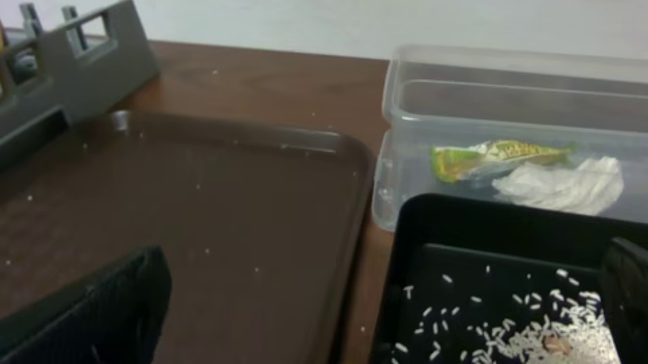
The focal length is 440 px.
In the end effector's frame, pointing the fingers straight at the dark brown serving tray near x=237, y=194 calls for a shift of 11.6 centimeters to the left and 13.5 centimeters down.
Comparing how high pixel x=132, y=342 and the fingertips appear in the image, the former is lower.
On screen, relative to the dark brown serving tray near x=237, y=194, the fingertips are lower.
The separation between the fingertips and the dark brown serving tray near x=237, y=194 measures 29.2 centimeters.
